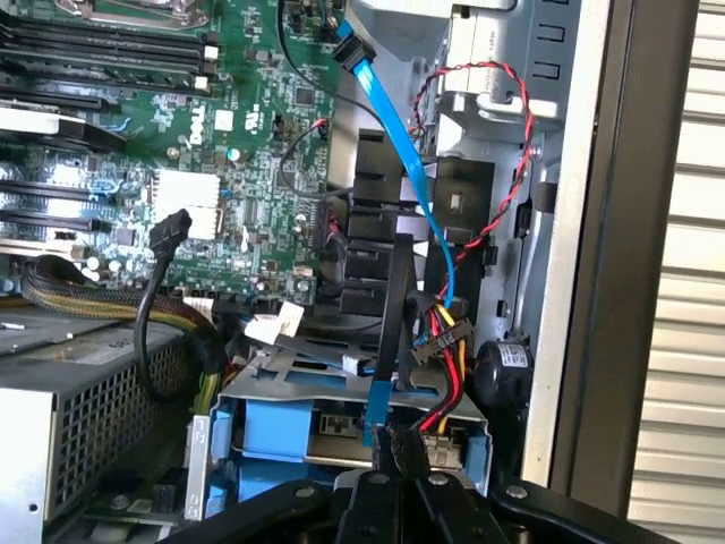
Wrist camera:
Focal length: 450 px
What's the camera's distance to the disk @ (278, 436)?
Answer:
7.1 inches
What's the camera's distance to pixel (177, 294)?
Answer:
11.8 inches
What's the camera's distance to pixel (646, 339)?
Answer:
6.7 inches
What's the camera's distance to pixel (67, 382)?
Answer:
7.2 inches
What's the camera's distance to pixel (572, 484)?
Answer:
6.7 inches
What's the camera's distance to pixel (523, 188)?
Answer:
8.7 inches
